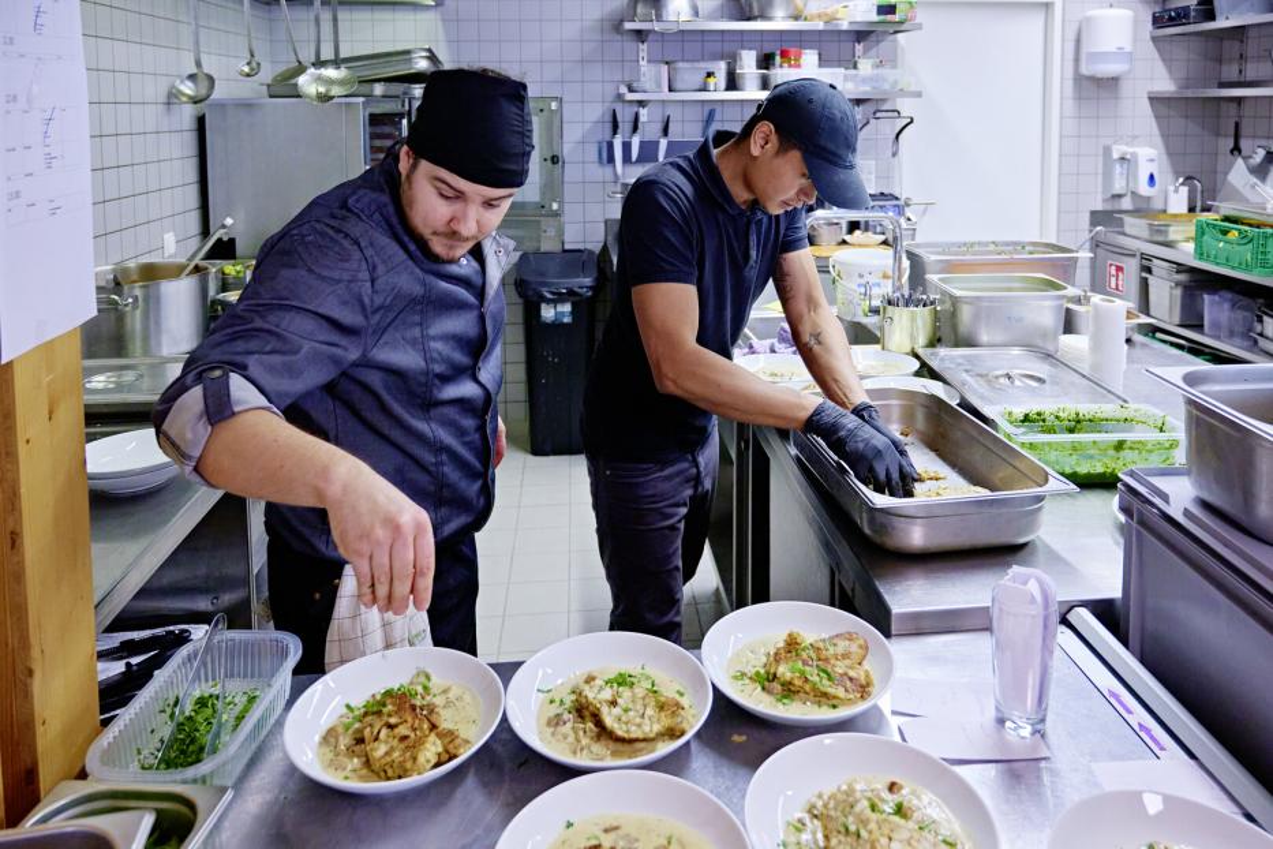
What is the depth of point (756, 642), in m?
1.436
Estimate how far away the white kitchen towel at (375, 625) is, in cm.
182.6
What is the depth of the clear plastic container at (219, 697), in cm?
131.2
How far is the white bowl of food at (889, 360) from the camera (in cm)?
298.6
